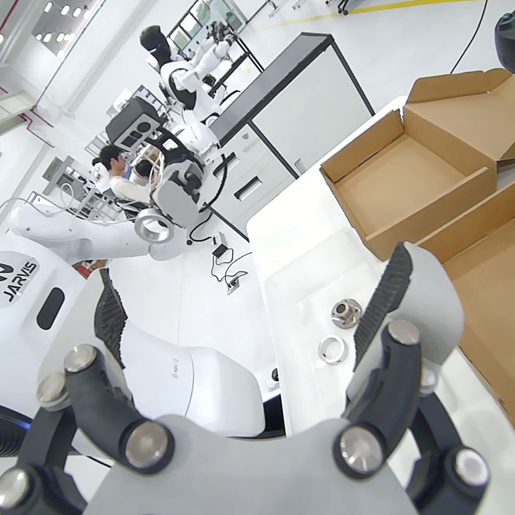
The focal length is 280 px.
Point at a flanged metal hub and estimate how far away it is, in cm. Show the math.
Position in the image: (345, 312)
Edge pixels: (337, 326), (354, 300)
Size in pixels = √((354 − 337)² + (326 − 300)²) = 31 px
Real size ≈ 5.5 cm
Distance = focal length × real size / size in pixels = 280 × 5.5 / 31 = 49.7 cm
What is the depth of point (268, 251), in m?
0.797
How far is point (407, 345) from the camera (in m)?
0.072
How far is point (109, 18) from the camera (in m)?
4.466
